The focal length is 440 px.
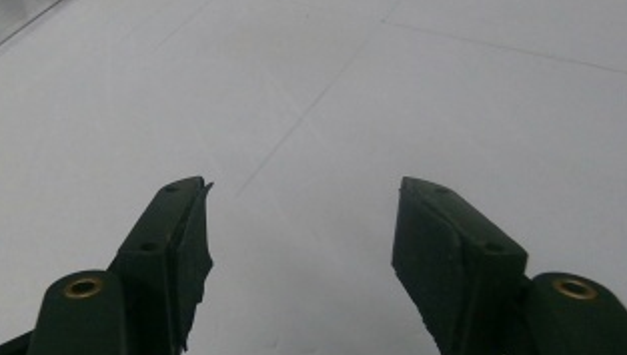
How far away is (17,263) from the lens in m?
0.179

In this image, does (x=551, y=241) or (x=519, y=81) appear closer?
(x=551, y=241)

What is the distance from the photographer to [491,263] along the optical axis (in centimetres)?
7.5

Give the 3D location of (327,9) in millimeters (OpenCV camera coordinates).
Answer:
(7, -101, 269)

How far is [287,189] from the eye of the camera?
0.188m

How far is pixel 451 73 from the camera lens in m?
0.222

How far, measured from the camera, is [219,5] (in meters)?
0.288

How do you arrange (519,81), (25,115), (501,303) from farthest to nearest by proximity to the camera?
(25,115)
(519,81)
(501,303)

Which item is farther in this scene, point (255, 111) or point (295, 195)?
point (255, 111)

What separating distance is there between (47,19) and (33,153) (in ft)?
0.474

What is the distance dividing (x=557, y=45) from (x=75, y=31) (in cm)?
29.5

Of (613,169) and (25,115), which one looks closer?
(613,169)

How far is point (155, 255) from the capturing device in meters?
0.071

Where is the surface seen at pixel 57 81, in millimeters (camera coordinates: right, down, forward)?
(-162, -61, 261)

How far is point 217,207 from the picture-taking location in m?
0.186

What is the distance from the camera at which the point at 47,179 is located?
0.209m

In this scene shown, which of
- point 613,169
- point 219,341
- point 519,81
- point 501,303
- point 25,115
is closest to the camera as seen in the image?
point 501,303

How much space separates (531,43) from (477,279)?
190 mm

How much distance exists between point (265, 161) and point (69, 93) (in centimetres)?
14.3

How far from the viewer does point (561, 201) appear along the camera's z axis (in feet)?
0.564

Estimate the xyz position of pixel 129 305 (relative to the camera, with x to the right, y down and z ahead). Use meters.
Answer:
(-0.031, 0.022, 0.070)

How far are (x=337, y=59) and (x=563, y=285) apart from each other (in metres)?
0.185

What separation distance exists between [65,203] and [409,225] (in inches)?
6.77
